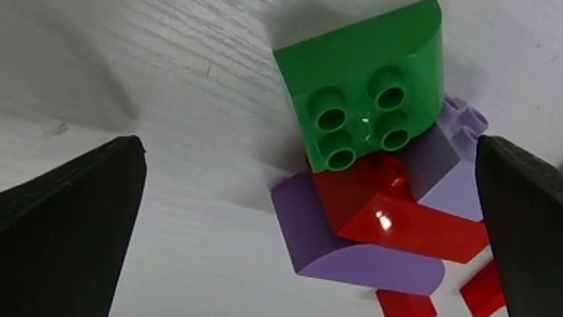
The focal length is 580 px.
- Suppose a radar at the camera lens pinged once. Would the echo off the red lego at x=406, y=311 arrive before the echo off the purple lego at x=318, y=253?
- No
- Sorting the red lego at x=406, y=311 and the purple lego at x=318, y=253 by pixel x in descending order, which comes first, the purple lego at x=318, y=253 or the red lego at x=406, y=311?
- The red lego
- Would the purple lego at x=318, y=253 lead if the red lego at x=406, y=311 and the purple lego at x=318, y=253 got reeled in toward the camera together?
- Yes
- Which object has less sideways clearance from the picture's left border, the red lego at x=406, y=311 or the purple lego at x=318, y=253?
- The purple lego
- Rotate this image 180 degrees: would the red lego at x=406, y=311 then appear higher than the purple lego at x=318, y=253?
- Yes
